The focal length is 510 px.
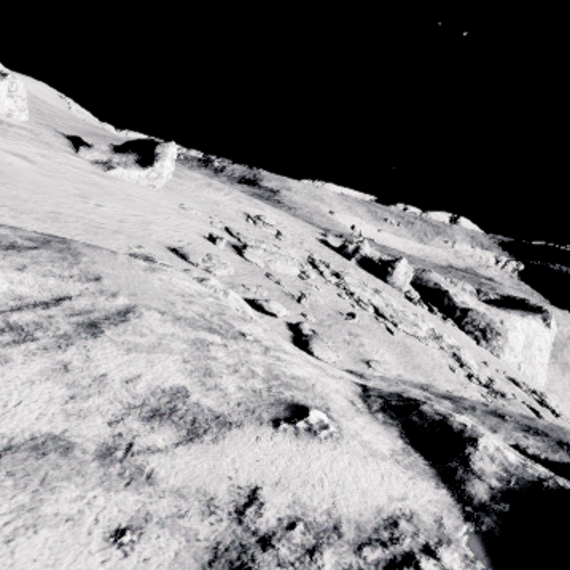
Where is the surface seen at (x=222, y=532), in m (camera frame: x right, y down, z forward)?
(-0.49, 2.15, 5.17)

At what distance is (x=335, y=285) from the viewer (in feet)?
87.0

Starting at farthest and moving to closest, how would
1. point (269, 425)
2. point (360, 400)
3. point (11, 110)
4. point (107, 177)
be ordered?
point (11, 110)
point (107, 177)
point (360, 400)
point (269, 425)

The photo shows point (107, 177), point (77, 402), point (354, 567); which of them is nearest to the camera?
point (354, 567)

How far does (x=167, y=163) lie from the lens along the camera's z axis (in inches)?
958

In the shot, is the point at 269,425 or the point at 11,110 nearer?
the point at 269,425

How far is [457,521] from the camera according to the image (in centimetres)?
625

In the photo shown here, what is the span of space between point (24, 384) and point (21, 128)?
19.6 m

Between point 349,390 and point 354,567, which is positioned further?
point 349,390

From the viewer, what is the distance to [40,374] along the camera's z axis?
657 centimetres

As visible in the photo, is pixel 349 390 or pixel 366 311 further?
pixel 366 311

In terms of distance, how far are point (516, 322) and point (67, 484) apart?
166 ft

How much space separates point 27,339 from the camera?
7.17m

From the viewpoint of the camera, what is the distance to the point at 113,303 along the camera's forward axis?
29.1 feet

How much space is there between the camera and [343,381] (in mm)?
10337

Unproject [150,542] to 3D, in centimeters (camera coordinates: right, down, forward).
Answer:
(-103, 206, 491)

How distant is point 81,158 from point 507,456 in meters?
20.8

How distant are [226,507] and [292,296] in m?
14.4

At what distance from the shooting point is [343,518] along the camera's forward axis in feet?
18.6

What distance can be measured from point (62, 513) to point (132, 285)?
522 cm

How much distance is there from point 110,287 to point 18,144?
13407 millimetres

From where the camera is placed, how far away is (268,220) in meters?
32.4

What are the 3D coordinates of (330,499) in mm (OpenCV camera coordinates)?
(551, 2236, 5913)
